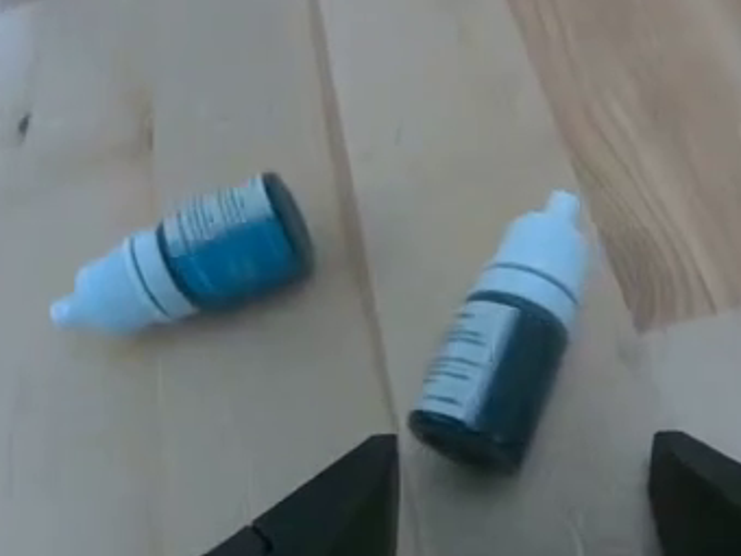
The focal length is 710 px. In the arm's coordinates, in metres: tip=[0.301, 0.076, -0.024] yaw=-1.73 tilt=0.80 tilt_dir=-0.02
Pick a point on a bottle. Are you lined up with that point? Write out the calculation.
Bottle: pixel (493, 367)
Going straight down, the gripper lands at: (530, 460)
Offset right in the image ≈ -0.004 m
Offset up in the image ≈ 0.011 m
Image right, in the arm's axes = (cos(yaw), sin(yaw)) = (cos(-1.73), sin(-1.73)) = (-0.159, -0.987)
Image up, in the arm's axes = (-sin(yaw), cos(yaw)) = (0.987, -0.159)
Move = offset right * image right + offset up * image up = -0.004 * (-0.159, -0.987) + 0.011 * (0.987, -0.159) = (0.011, 0.002) m
New position = tip + move = (0.301, 0.076) + (0.011, 0.002) = (0.312, 0.078) m
Distance to move = sqrt(0.011^2 + 0.002^2) = 0.011 m
Lined up (within 0.02 m)? 0.011 < 0.02, so yes
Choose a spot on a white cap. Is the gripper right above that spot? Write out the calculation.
White cap: pixel (125, 299)
Going straight down, the gripper lands at: (530, 460)
Offset right in the image ≈ -0.068 m
Offset up in the image ≈ 0.028 m
Image right, in the arm's axes = (cos(yaw), sin(yaw)) = (cos(-1.73), sin(-1.73)) = (-0.159, -0.987)
Image up, in the arm's axes = (-sin(yaw), cos(yaw)) = (0.987, -0.159)
Move = offset right * image right + offset up * image up = -0.068 * (-0.159, -0.987) + 0.028 * (0.987, -0.159) = (0.038, 0.063) m
New position = tip + move = (0.301, 0.076) + (0.038, 0.063) = (0.339, 0.139) m
Distance to move = sqrt(0.038^2 + 0.063^2) = 0.074 m
Lined up (within 0.02 m)? 0.074 >= 0.02, so no
